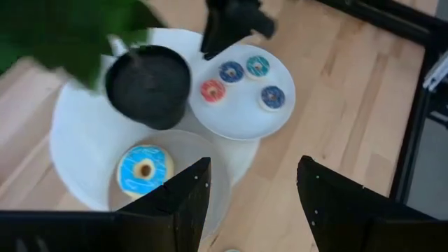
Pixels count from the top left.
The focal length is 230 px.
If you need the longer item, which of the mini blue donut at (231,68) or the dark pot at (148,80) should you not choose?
The mini blue donut.
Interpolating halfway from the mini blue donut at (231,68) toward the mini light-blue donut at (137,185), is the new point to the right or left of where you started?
Left.
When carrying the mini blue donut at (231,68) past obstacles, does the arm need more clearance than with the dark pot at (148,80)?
No.
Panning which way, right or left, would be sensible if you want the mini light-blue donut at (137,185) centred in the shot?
Left.
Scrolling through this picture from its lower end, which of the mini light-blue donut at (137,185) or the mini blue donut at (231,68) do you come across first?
The mini light-blue donut.
